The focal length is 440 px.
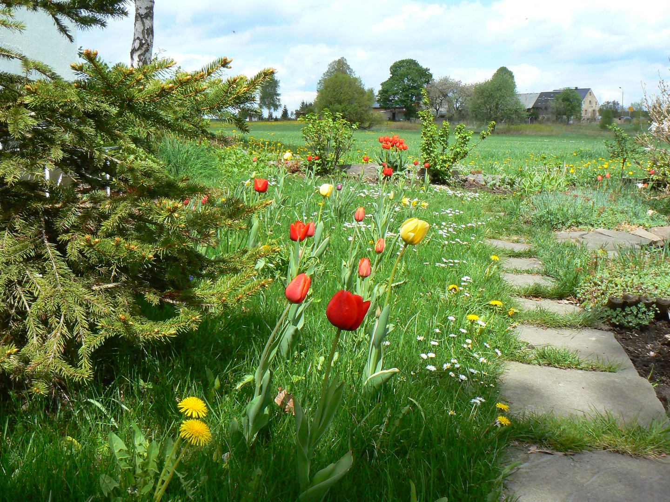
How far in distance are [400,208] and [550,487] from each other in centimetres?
417

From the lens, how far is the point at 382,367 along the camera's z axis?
187 centimetres

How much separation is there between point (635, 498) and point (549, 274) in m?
2.55

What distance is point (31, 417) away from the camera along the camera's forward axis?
138 centimetres

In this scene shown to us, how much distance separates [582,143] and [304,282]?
32093 mm

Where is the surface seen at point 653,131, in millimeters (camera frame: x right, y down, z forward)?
(5061, -1899, 7066)

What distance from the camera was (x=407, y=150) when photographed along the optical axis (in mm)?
15594

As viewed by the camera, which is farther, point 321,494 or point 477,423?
point 477,423

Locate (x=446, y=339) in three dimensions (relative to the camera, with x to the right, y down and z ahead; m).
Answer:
(0.58, 0.46, 2.30)

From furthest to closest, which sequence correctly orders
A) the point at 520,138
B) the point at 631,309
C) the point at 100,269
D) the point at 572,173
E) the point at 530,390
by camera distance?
the point at 520,138 → the point at 572,173 → the point at 631,309 → the point at 530,390 → the point at 100,269

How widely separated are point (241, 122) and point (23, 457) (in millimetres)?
1162

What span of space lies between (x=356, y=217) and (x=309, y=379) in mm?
1056

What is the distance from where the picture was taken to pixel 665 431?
169cm

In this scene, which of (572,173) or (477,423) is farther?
(572,173)

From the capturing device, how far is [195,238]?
1.50 m

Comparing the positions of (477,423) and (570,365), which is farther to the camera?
(570,365)

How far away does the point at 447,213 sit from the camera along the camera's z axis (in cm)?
556

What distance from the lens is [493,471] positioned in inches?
55.6

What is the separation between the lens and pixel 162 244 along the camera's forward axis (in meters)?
1.36

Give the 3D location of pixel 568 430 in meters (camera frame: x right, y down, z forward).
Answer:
(0.88, 0.67, 1.67)

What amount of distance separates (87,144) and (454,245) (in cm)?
337

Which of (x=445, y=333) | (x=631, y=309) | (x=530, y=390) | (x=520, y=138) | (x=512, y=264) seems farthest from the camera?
(x=520, y=138)

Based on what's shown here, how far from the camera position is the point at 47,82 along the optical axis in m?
1.26
